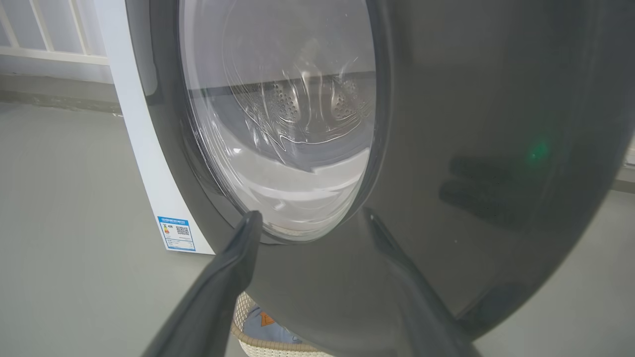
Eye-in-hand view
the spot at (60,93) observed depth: 997 millimeters
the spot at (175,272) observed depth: 554 millimeters
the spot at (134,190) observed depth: 750 millimeters
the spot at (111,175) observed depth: 793 millimeters
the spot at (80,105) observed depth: 1068 millimeters
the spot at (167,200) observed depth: 485 millimeters
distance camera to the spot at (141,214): 677 millimeters
